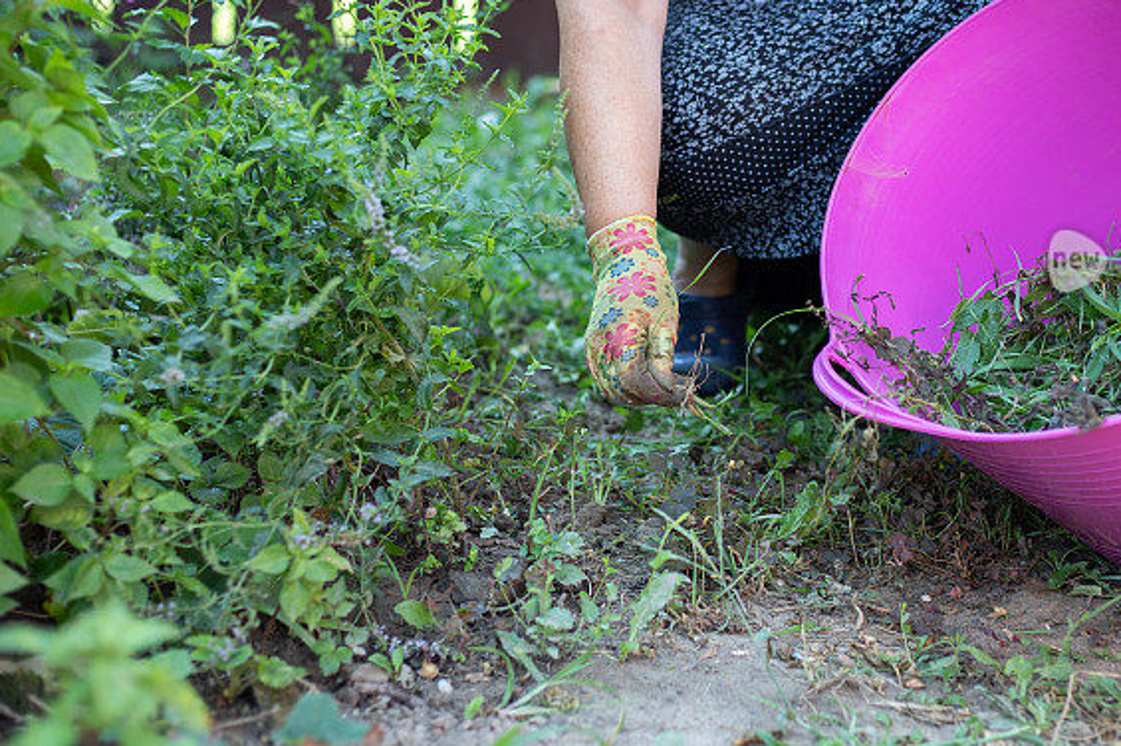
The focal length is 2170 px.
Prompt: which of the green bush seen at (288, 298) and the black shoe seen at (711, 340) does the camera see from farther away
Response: the black shoe

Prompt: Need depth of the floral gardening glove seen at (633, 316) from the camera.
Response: 165.4 centimetres

